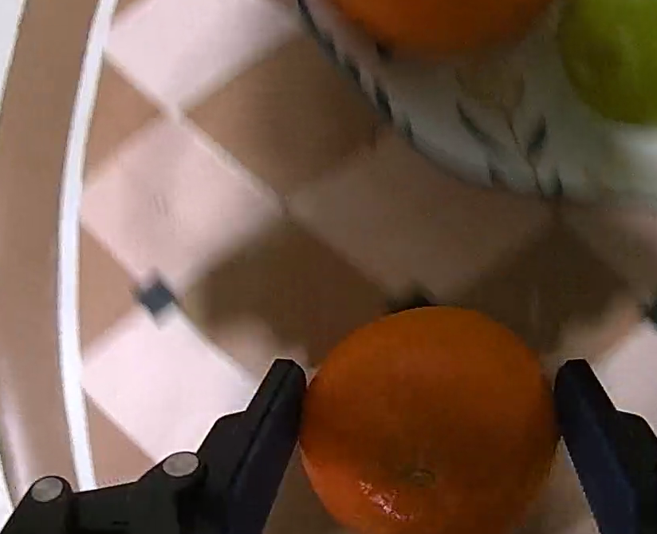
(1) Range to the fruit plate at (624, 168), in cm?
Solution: 11.8 centimeters
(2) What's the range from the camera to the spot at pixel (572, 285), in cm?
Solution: 13.7 centimeters
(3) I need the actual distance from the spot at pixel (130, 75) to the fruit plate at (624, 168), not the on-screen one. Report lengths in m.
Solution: 0.163 meters
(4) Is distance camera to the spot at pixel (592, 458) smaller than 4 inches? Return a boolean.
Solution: True
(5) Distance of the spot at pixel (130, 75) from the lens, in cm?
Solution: 15.3 centimeters
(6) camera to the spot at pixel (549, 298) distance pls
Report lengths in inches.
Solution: 5.4 inches
